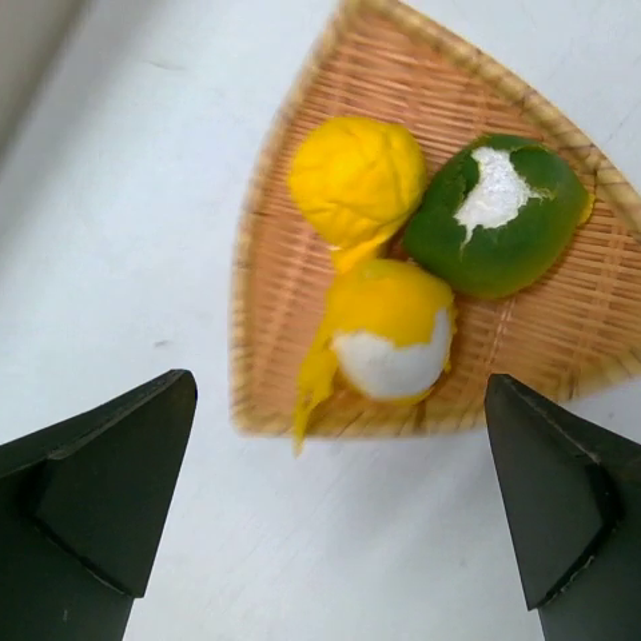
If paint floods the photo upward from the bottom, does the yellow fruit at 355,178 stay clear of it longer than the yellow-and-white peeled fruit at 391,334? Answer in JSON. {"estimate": "yes"}
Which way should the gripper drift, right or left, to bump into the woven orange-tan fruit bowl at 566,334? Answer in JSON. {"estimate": "right"}
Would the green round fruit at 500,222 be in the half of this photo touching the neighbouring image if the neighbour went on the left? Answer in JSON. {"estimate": "no"}
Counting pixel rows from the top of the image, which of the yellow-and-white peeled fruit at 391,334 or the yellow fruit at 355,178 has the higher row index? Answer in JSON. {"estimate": "the yellow-and-white peeled fruit"}
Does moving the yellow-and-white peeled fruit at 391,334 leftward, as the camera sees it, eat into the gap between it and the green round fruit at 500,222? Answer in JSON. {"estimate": "no"}
